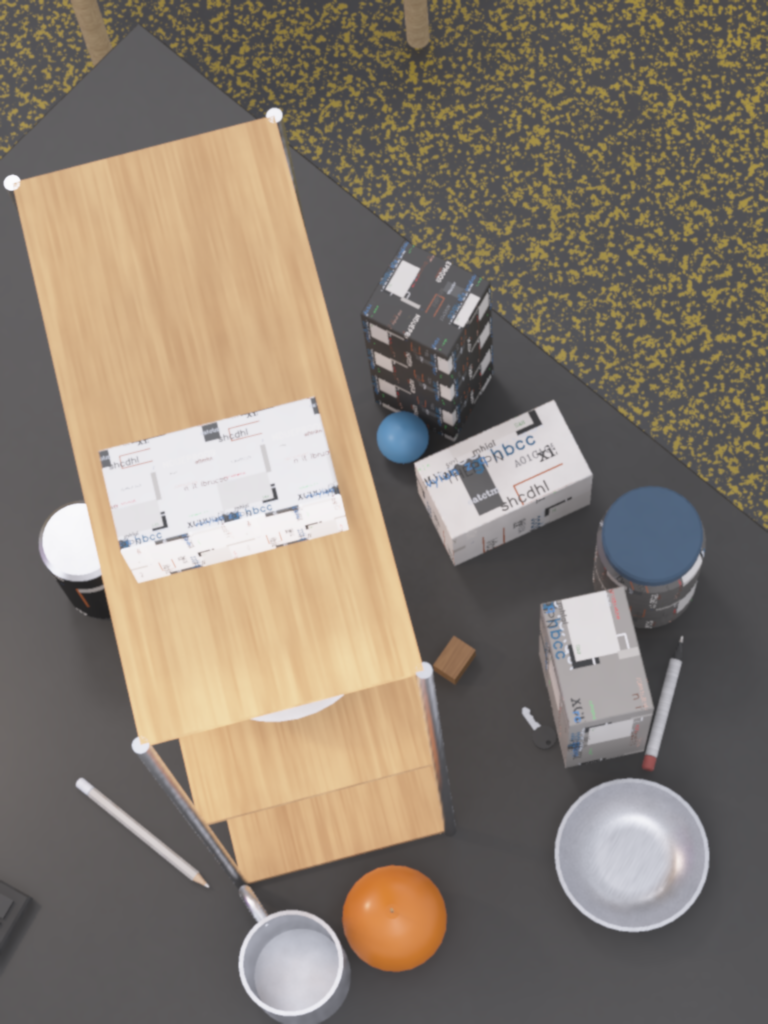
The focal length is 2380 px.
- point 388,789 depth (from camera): 1.90 m
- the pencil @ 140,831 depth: 1.90 m
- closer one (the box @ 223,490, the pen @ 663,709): the box
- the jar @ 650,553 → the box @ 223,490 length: 0.55 m
